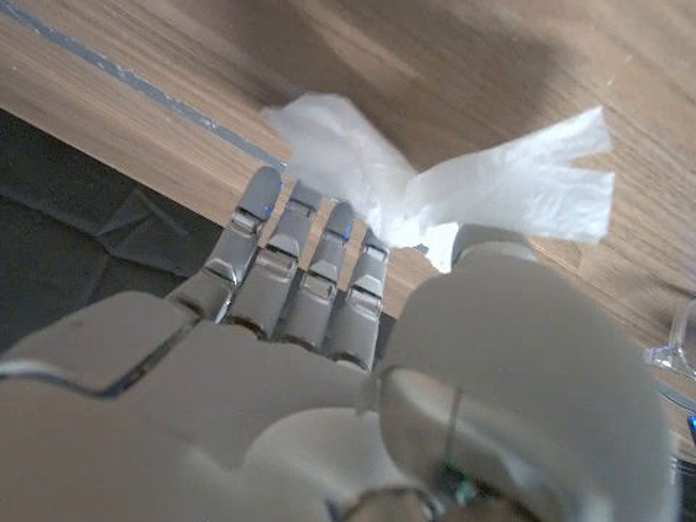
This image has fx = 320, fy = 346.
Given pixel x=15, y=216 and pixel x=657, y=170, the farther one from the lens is pixel x=15, y=216.
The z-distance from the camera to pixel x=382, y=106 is 15.3 cm.
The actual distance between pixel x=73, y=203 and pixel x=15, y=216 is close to 7.0 cm.
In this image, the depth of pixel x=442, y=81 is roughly 13.4 cm.
